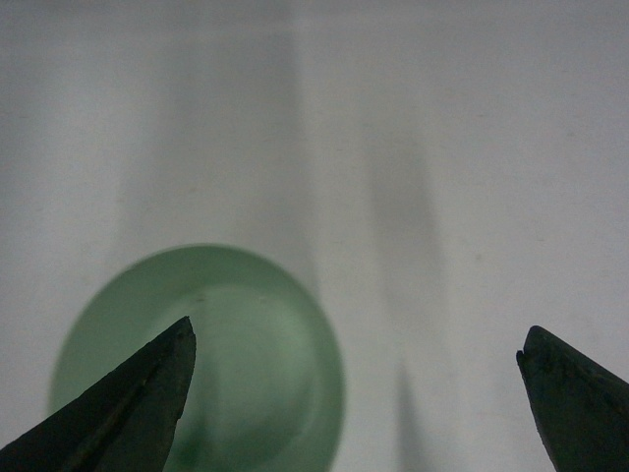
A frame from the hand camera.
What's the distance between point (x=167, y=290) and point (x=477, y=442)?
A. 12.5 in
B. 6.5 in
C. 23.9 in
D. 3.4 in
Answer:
B
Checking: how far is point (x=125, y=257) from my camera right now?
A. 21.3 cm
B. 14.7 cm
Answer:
A
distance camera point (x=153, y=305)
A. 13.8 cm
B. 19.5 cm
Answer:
B
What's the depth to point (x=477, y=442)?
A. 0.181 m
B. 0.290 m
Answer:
A
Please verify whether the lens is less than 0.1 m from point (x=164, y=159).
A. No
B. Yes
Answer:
A
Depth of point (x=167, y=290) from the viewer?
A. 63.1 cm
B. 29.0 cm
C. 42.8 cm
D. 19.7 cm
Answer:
D
